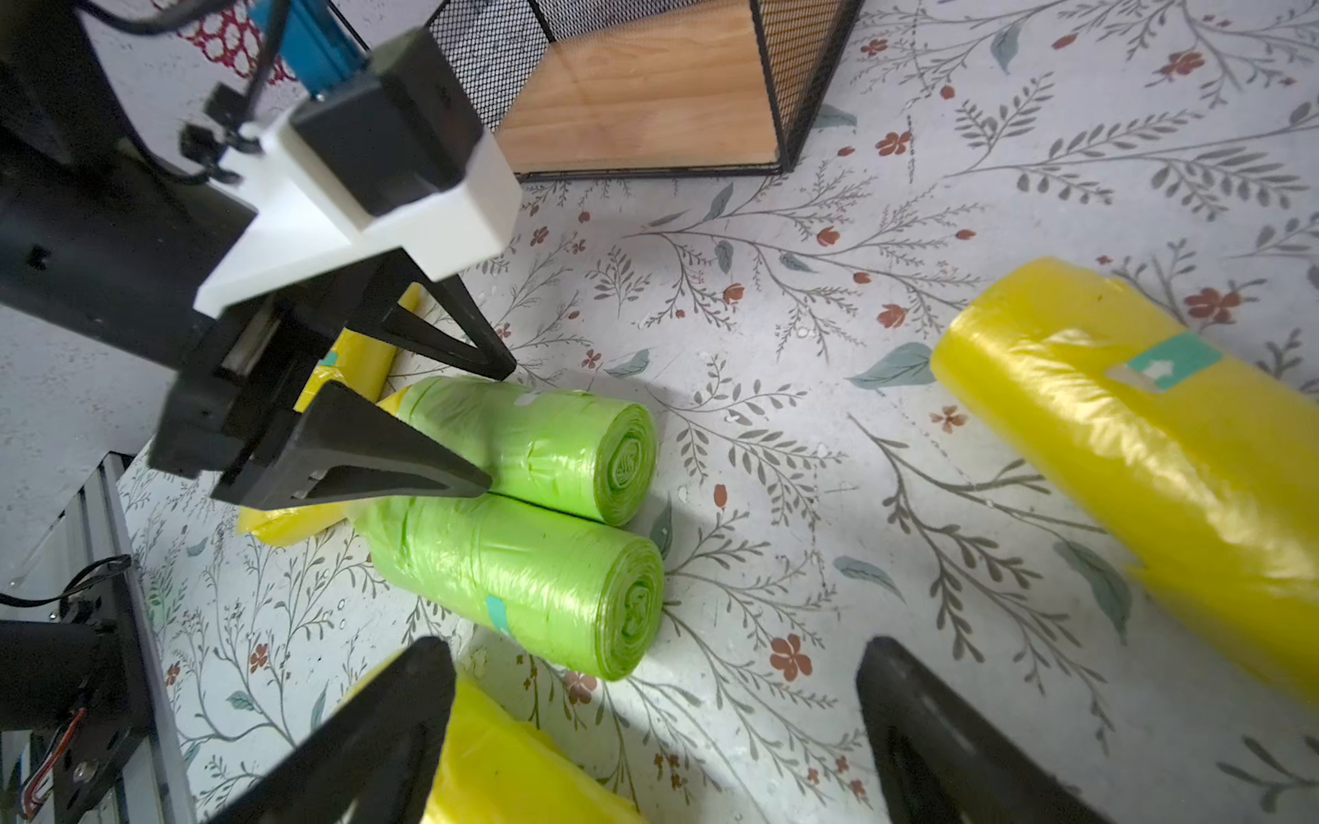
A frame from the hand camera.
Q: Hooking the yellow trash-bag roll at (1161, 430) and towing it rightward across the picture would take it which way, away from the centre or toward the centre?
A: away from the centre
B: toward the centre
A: A: away from the centre
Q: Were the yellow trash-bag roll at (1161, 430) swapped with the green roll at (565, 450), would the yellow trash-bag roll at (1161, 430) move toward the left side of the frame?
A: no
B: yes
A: B: yes
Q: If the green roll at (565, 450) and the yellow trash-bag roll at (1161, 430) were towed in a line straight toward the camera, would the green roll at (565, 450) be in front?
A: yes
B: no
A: B: no
